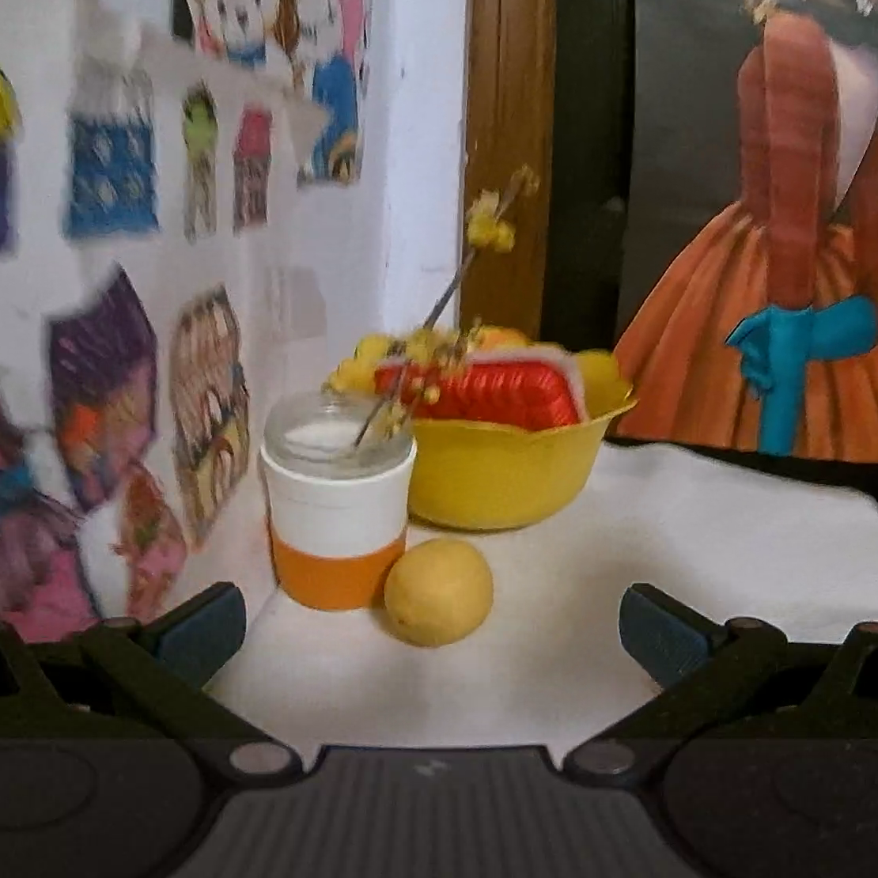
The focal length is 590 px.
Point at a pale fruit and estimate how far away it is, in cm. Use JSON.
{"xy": [437, 595], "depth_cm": 29.1}
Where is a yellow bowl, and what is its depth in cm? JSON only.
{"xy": [477, 473], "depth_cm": 35.7}
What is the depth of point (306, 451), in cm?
29.5
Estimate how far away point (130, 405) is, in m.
0.18
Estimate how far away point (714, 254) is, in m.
0.67
